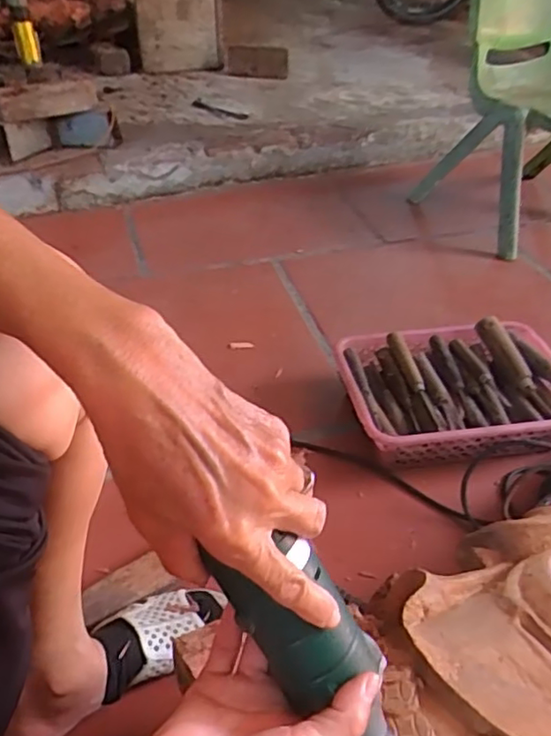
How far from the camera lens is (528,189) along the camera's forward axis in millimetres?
1639

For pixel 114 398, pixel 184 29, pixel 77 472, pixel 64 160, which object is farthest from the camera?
pixel 184 29

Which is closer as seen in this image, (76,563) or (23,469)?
(23,469)

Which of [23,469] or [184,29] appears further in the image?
[184,29]

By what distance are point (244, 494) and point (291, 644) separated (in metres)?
0.102

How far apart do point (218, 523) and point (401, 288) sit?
3.497ft

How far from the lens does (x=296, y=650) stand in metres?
0.310

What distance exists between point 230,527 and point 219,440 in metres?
0.038

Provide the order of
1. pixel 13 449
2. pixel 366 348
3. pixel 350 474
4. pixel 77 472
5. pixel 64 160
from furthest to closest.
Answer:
pixel 64 160, pixel 366 348, pixel 350 474, pixel 77 472, pixel 13 449

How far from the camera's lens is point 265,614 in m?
0.308

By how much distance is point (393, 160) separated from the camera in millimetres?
1692

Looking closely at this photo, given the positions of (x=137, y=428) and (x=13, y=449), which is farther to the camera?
(x=13, y=449)

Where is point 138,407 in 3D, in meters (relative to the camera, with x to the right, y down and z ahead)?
(-0.059, 0.017, 0.262)

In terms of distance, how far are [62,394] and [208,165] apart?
1267 millimetres

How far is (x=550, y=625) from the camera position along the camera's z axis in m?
0.464

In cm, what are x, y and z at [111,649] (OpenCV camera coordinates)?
(-15.6, 26.8, 56.4)

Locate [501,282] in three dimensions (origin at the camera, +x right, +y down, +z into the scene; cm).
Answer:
(44.4, -16.6, 123.9)

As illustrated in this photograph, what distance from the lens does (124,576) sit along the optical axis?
0.667 m

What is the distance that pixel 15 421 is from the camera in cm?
35.8

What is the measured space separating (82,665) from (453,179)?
1.389 meters

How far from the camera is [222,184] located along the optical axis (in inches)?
61.81

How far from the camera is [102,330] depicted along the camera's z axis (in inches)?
10.68

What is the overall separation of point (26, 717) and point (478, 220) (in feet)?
4.279
